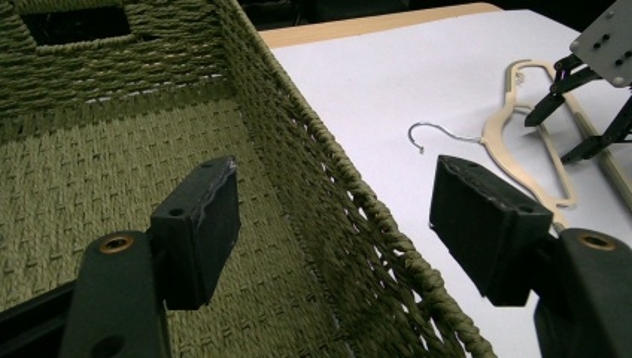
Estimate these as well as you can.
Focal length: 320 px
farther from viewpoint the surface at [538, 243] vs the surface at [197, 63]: The surface at [197, 63]
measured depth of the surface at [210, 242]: 3.3in
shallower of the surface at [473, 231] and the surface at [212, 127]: The surface at [473, 231]
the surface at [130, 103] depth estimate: 13.7in
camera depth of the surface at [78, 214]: 10.0in
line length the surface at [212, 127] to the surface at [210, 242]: 10.7in
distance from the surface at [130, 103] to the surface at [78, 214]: 5.7in
